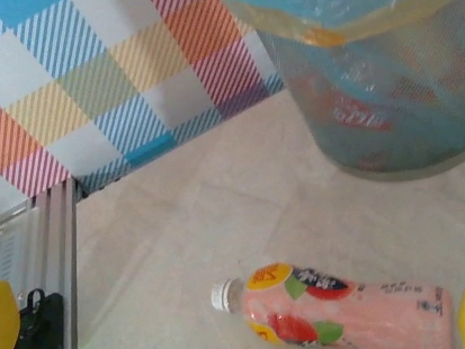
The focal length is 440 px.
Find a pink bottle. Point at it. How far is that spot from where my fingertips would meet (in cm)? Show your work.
Where the fingertips would meet: at (238, 304), depth ≈ 9.3 cm
Pink bottle: at (289, 304), depth ≈ 36.8 cm
Forward = object depth - fingertip depth = 36.8 - 9.3 = 27.5 cm
Right of the fingertips ≈ 4.8 cm
Down from the fingertips ≈ 10.4 cm
Straight-line distance = sqrt(forward^2 + right^2 + down^2) = sqrt(27.5^2 + 4.8^2 + 10.4^2) = 29.8 cm
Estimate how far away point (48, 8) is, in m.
0.558
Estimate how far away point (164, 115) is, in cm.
70.6
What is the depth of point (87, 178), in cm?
74.0
